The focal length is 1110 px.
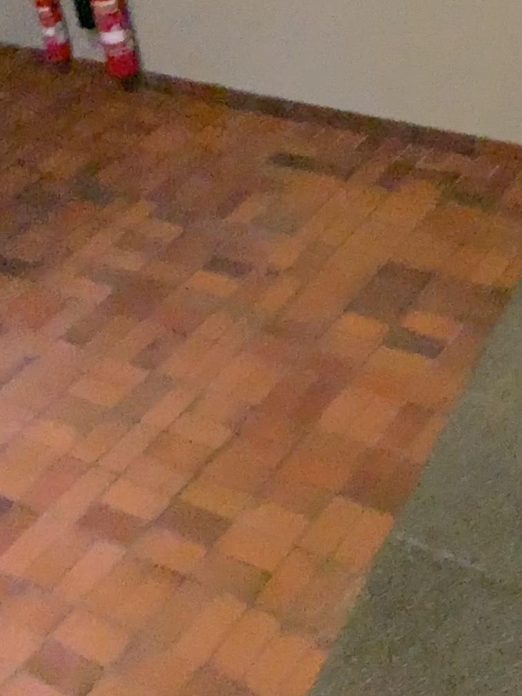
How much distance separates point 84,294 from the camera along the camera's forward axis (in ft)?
12.9

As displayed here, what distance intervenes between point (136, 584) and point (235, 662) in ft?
1.22

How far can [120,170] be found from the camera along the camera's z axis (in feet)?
15.0

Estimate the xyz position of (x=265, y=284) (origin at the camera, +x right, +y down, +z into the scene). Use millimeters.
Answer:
(17, -220, 3818)

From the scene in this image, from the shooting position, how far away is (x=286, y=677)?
261cm

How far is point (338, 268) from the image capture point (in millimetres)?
3827

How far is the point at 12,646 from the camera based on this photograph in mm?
2797

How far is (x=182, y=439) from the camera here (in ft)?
10.8

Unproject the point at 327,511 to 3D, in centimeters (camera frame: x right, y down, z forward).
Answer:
(18, 44, 298)

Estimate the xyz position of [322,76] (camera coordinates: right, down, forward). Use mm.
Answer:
(251, -1103, 4483)

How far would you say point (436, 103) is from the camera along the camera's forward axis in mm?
4234

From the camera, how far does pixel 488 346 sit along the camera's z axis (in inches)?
124

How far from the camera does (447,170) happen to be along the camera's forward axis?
4.20 meters
